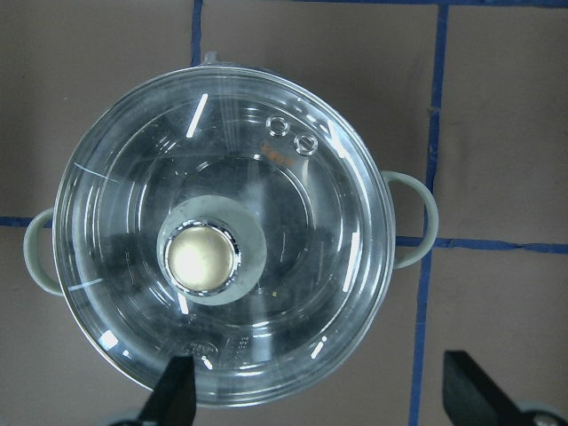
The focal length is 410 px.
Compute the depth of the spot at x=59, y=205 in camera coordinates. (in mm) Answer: 286 millimetres
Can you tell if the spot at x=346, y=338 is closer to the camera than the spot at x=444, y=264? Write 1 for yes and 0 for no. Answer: 1
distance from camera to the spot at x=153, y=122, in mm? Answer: 308 millimetres
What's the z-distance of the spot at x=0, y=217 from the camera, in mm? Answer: 442 millimetres
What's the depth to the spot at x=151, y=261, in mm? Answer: 362 millimetres
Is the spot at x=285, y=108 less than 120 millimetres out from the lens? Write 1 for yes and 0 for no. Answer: 0
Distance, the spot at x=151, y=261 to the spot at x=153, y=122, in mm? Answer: 124 millimetres
